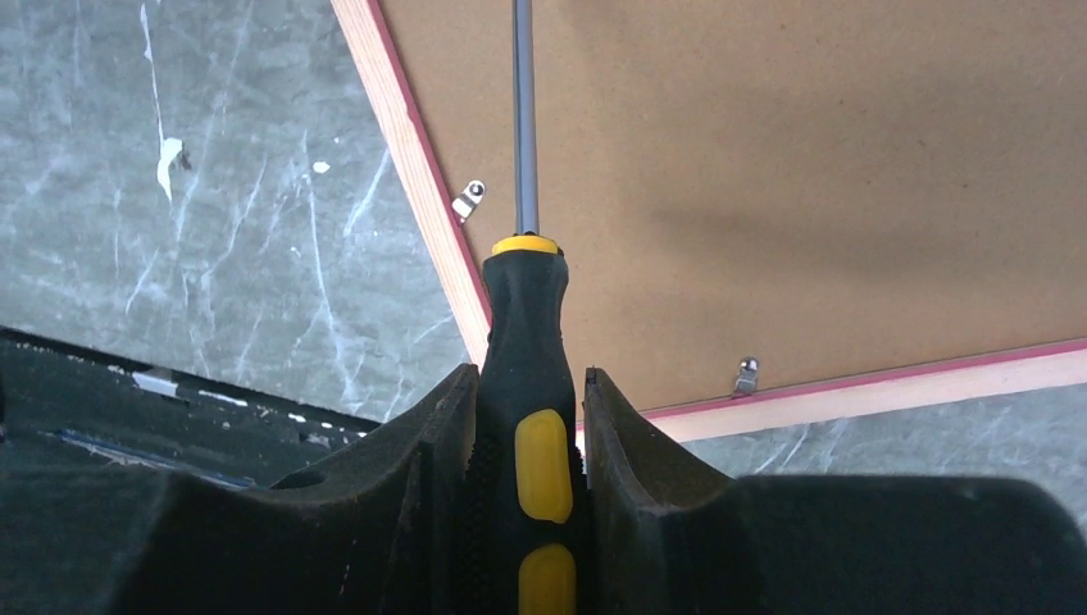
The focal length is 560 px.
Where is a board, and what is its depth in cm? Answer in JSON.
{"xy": [813, 178], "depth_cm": 20.6}
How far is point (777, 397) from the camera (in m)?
0.24
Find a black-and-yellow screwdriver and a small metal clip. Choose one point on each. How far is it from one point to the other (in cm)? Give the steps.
Black-and-yellow screwdriver: pixel (526, 479), depth ≈ 10.7 cm
Small metal clip: pixel (745, 387), depth ≈ 24.1 cm
Gap across the image ≈ 8.8 cm
Depth gap = 24.1 - 10.7 = 13.4 cm
Total distance = √(gap across the image² + depth gap²) = √(8.8² + 13.4²) = 16.0 cm
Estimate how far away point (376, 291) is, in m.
0.27
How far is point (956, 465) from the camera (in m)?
0.25
